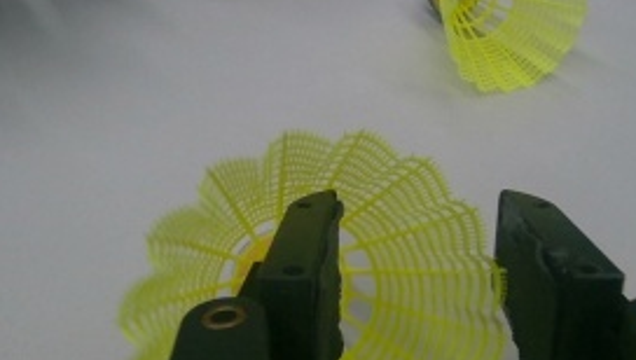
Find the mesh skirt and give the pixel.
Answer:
(408,270)

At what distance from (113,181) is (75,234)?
0.025m

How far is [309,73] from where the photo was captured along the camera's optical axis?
0.234 m

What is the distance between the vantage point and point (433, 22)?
0.256 metres

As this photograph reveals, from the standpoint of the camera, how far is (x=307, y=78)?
23.1cm

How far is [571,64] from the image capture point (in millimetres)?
226

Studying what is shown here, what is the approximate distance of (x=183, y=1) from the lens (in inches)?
11.12

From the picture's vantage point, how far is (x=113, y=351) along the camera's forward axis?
0.487 ft

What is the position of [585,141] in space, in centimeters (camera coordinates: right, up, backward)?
(10.7, 1.6, -19.2)

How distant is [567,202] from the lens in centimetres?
17.2

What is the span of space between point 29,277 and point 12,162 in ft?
0.189

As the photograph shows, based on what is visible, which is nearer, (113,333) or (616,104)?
(113,333)

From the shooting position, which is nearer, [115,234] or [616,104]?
[115,234]

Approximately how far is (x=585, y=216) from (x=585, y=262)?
111mm

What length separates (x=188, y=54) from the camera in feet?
0.815

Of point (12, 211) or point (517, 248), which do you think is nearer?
point (517, 248)

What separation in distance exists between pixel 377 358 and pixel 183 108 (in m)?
0.141

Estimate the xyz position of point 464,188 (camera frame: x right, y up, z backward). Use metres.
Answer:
(0.053, -0.003, -0.181)
